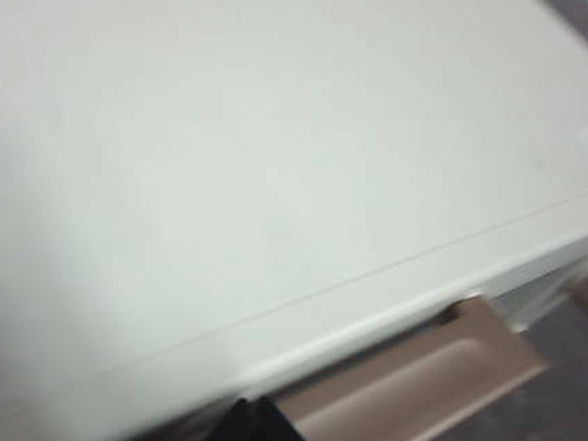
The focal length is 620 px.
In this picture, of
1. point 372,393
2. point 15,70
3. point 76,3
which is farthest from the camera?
point 76,3

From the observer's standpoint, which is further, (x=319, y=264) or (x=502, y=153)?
(x=502, y=153)

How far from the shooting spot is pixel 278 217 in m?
0.168

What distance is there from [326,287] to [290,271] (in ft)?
0.033

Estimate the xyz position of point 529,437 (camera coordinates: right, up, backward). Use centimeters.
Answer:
(15.3, -14.2, -41.0)

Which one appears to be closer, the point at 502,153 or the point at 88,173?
the point at 88,173

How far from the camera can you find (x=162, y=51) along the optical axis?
0.198 metres

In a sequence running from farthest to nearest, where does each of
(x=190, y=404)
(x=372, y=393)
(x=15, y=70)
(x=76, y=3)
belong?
(x=76, y=3) > (x=15, y=70) > (x=372, y=393) > (x=190, y=404)

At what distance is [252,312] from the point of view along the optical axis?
14.7 cm

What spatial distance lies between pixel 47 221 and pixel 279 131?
75 mm

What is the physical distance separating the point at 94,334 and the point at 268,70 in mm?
111

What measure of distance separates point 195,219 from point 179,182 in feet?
0.042

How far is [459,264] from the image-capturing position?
0.584 ft

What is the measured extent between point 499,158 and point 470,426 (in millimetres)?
242

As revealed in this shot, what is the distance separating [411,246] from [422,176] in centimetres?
3.0

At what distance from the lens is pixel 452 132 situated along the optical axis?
21.6cm

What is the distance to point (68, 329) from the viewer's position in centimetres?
13.1

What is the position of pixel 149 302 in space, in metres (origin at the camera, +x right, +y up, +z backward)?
(-0.033, -0.019, -0.140)

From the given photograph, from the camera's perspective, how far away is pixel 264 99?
0.198 metres

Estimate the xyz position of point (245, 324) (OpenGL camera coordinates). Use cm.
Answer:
(-1.1, -2.5, -14.4)

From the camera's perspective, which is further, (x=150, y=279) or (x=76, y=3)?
(x=76, y=3)

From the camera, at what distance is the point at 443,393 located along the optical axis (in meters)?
0.161

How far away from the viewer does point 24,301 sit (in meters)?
0.132
